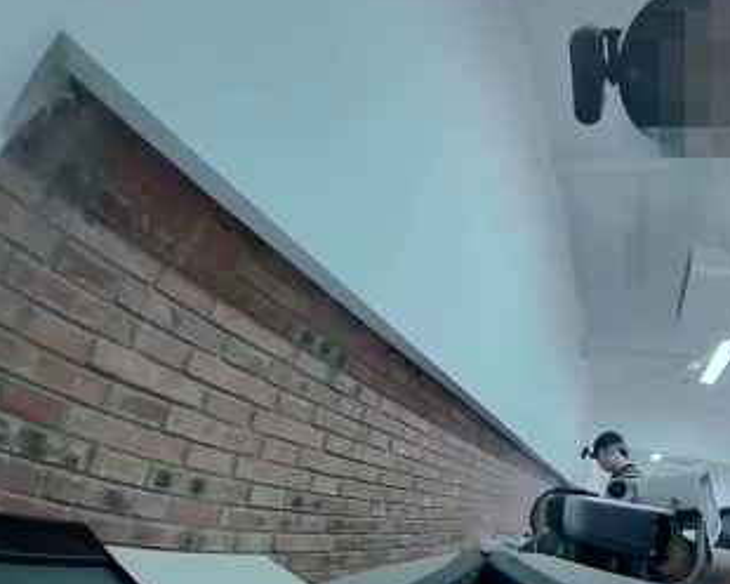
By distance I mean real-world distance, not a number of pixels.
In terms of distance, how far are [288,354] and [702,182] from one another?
2.530m

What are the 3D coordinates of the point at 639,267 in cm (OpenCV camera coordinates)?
(223.6, -32.1, 243.1)

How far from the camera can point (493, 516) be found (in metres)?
1.881

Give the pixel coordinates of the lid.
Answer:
(55, 582)

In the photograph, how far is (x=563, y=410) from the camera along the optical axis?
2678 mm

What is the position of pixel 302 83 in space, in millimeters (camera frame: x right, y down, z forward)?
(-145, -432, 748)

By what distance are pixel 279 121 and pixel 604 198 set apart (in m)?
2.331

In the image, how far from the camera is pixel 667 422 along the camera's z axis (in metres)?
3.285

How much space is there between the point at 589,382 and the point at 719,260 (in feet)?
8.648

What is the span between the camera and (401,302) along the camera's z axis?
1.006m

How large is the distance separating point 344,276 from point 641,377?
4452mm

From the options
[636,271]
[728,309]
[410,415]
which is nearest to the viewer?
[410,415]

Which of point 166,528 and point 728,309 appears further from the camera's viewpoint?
point 728,309

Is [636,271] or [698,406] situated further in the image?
[698,406]

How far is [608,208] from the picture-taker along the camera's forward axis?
7.180 ft

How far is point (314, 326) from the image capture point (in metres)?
0.972

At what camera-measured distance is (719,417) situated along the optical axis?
2799 millimetres

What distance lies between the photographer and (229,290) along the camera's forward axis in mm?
807
